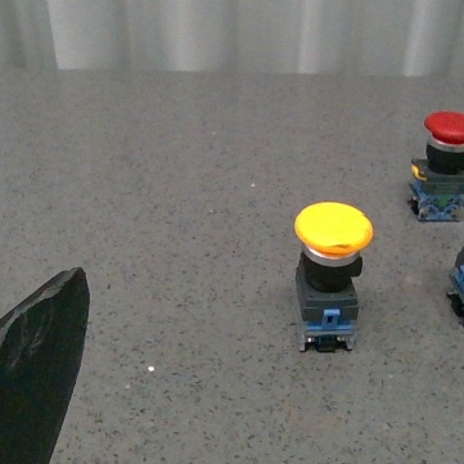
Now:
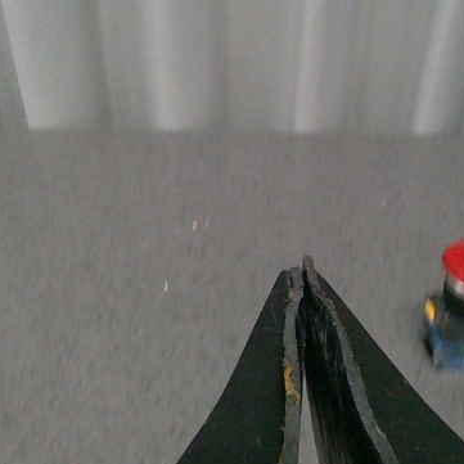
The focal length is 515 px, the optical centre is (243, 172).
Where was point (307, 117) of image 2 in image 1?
[309, 62]
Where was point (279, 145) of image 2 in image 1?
[284, 82]
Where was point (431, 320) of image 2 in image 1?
[415, 178]
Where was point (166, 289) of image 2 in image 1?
[194, 173]
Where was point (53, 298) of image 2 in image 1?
[98, 178]
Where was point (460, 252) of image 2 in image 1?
[438, 117]
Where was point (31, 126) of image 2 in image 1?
[60, 67]
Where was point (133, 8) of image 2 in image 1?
out of view
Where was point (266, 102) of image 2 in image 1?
[273, 44]
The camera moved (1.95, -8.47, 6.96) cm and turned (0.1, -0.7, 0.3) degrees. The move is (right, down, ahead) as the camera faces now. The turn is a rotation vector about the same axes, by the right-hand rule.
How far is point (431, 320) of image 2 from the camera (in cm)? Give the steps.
Match in image 1: (415, 178)
Lens distortion: small
Without the rotation = (415, 178) rotated by (-0.1, 0.7, -0.3) degrees = (422, 178)
Disparity in y = 178 − 320 = -142 px
Pixels from centre = 178 − 172 = 6 px
Depth = (focal length × move down − pixels from centre × move ahead) ÷ disparity = (515 × (-8.47) − 6 × 6.96) ÷ (-142) = (-4362.05 − 41.76) ÷ (-142) = -4403.81 ÷ (-142) = 31.0 cm
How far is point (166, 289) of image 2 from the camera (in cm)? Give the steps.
Match in image 1: (194, 173)
Lens distortion: small
Without the rotation = (194, 173) rotated by (-0.1, 0.7, -0.3) degrees = (200, 174)
Disparity in y = 174 − 289 = -115 px
Pixels from centre = 174 − 172 = 2 px
Depth = (focal length × move down − pixels from centre × move ahead) ÷ disparity = (515 × (-8.47) − 2 × 6.96) ÷ (-115) = (-4362.05 − 13.92) ÷ (-115) = -4375.97 ÷ (-115) = 38.1 cm
